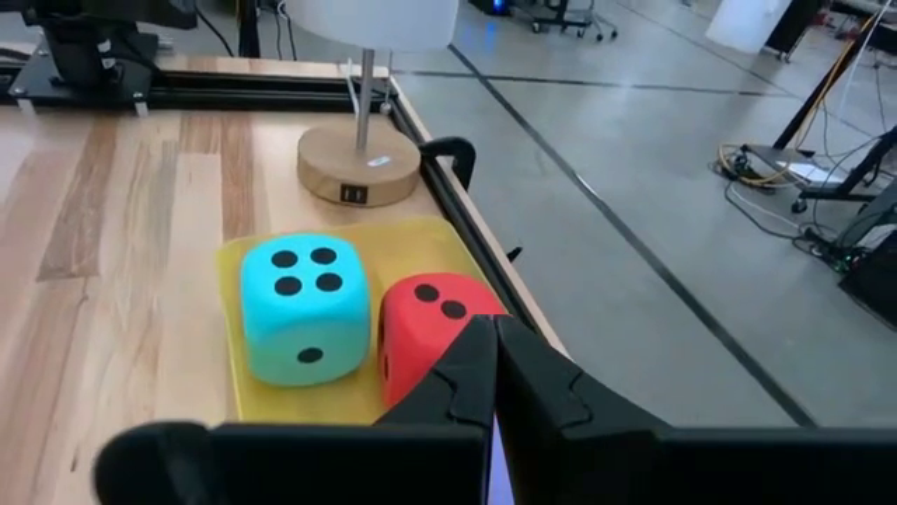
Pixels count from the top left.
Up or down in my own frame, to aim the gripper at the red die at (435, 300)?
In the end effector's frame, the vertical direction toward the red die at (435, 300) is down.
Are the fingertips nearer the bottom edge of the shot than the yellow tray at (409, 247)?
Yes.
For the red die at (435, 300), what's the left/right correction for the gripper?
Maybe 2.1 cm left.
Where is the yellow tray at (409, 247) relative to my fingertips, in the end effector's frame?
Shift 5.2 cm left, 9.7 cm down and 32.7 cm forward.
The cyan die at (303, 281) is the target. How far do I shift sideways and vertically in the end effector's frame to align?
In the gripper frame, pointing the fingers straight at the cyan die at (303, 281) calls for a shift of 10.6 cm left and 6.5 cm down.
